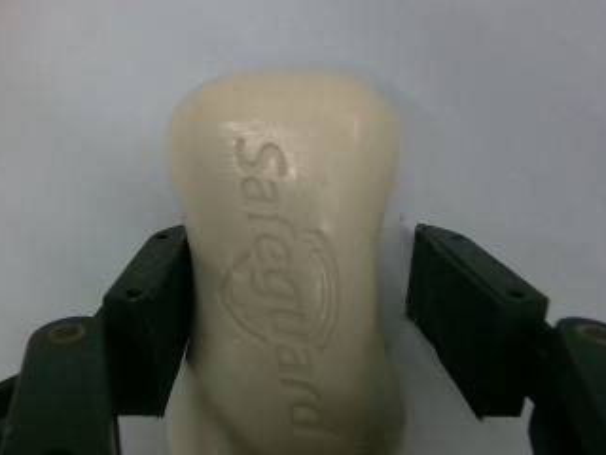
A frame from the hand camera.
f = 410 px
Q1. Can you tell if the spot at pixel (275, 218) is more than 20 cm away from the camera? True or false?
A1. False

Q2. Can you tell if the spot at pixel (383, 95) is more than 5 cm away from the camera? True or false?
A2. True

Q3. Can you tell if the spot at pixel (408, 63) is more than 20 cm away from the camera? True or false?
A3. False

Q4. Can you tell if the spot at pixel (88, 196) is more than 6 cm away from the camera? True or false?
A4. True

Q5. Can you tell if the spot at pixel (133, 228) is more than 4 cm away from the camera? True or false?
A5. True

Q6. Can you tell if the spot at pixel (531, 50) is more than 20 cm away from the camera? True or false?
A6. False

